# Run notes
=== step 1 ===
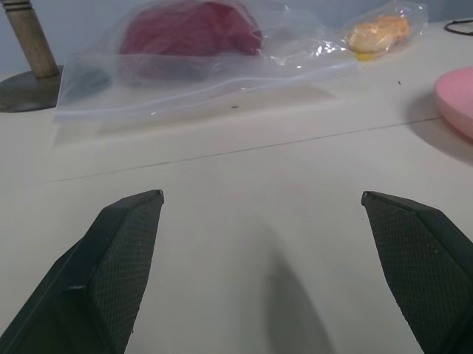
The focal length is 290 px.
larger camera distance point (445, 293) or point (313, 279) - Point (313, 279).
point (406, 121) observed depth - 273 millimetres.
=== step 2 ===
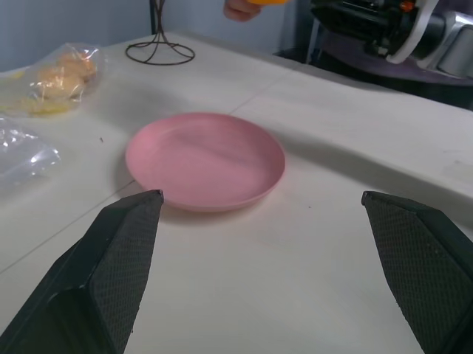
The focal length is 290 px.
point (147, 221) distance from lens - 87 millimetres.
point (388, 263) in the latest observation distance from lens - 88 millimetres.
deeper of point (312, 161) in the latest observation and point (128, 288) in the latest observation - Point (312, 161) in the latest observation.
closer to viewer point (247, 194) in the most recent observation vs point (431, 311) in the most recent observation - Point (431, 311) in the most recent observation.
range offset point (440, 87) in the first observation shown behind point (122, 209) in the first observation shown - 194 millimetres.
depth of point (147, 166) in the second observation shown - 348 millimetres.
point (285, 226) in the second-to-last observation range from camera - 171 millimetres.
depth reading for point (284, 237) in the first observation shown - 164 millimetres.
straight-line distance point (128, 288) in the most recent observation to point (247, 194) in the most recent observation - 267 millimetres.
